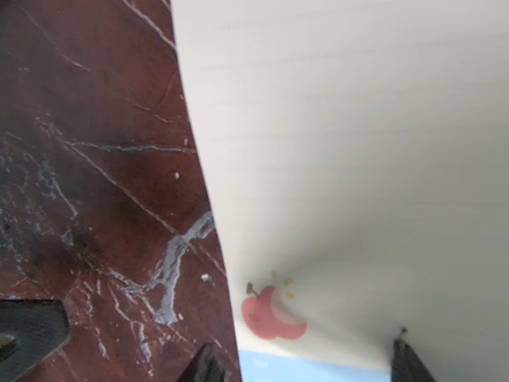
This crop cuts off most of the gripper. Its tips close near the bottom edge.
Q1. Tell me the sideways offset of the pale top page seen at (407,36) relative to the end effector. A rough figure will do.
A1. 2 centimetres to the right

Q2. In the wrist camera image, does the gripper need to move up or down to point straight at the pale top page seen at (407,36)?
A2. up

